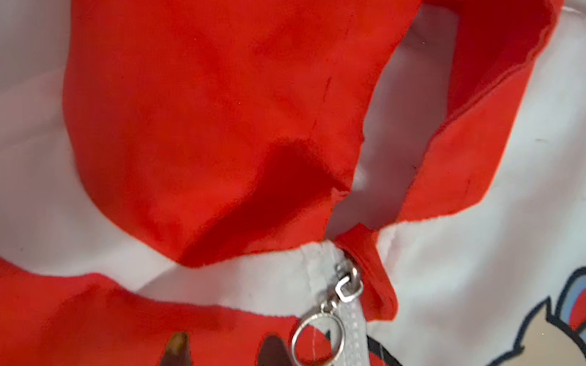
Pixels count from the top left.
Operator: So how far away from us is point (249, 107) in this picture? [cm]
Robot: 16.1 centimeters
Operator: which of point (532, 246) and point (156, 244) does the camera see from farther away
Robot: Point (532, 246)
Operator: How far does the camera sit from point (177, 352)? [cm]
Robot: 9.3 centimeters
